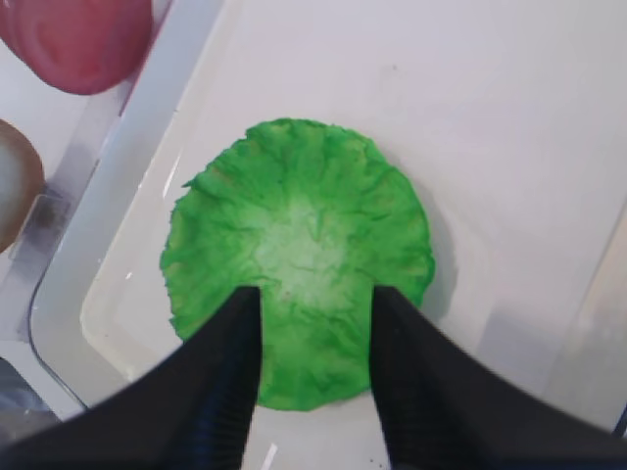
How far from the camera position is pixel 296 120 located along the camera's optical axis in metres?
0.211

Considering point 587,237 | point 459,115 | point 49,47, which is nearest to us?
point 587,237

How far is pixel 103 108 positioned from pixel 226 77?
9.3cm

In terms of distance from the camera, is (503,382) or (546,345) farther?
(546,345)

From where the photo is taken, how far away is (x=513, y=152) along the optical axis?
19.4cm

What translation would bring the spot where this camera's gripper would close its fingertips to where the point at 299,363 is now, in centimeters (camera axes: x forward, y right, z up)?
(6.9, -0.7, -2.4)

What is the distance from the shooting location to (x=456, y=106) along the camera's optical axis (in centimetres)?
20.6

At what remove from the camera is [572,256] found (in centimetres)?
18.0

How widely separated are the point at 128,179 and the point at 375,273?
6.10 inches

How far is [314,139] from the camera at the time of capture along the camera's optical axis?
0.206 metres

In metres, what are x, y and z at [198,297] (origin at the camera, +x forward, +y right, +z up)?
(0.209, -0.051, -0.034)

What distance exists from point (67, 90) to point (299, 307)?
0.544 feet

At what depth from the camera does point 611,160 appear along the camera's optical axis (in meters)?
0.179

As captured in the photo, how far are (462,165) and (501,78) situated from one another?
39 millimetres

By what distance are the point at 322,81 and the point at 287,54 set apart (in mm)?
27

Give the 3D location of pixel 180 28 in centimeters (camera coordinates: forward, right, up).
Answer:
(25.5, -7.2, 10.1)

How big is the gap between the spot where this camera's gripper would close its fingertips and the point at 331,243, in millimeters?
84

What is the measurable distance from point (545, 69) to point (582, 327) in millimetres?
101

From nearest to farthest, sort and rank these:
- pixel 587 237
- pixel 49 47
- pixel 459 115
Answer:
1. pixel 587 237
2. pixel 459 115
3. pixel 49 47

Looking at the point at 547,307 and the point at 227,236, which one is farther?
the point at 227,236

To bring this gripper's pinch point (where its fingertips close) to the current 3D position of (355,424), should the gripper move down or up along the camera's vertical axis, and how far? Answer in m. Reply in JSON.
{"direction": "down", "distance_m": 0.054}

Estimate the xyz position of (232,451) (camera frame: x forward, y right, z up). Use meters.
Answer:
(0.087, -0.015, -0.042)

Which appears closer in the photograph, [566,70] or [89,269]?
[566,70]

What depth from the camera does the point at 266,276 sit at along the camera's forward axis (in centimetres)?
20.7

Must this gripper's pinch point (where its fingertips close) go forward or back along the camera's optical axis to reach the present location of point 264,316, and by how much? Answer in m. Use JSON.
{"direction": "forward", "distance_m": 0.081}

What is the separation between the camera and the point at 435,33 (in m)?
0.214

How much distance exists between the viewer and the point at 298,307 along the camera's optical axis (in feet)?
0.648
